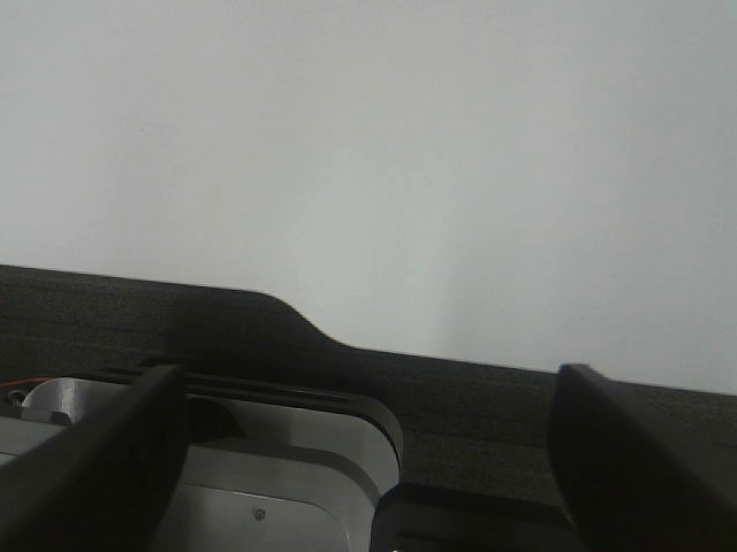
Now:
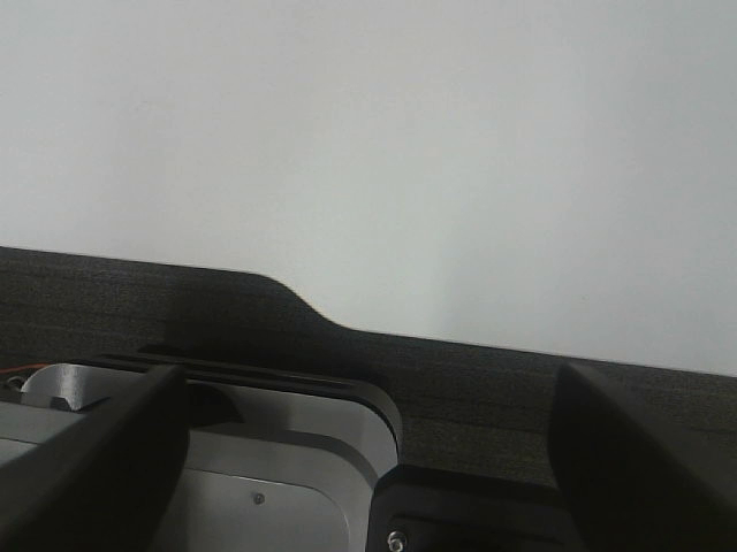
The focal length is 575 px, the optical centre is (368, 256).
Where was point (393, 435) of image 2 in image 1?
[394, 450]
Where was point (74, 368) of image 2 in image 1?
[75, 382]
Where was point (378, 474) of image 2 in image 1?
[380, 491]
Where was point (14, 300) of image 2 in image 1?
[15, 314]
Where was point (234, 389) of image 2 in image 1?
[234, 403]
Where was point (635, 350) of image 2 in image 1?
[634, 367]
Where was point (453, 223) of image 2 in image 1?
[452, 241]
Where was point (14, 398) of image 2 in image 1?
[14, 413]
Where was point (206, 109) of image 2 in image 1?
[208, 128]
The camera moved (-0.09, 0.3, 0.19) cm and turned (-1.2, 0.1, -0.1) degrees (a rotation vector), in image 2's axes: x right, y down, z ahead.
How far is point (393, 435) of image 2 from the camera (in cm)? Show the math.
Match in image 1: (394, 450)
Lens distortion: small
Corrected for the turn = (394, 450) rotated by (1.2, -0.1, 0.1) degrees = (392, 437)
Disparity in y = 437 − 435 = 2 px, too small to triangulate
Estimated depth ≈ 76.7 cm
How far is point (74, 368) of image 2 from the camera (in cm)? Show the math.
Match in image 1: (75, 382)
Lens distortion: small
Corrected for the turn = (75, 382) rotated by (1.2, -0.1, 0.1) degrees = (75, 369)
Disparity in x = 75 − 74 = 1 px, too small to triangulate
Estimated depth ≈ 78.8 cm
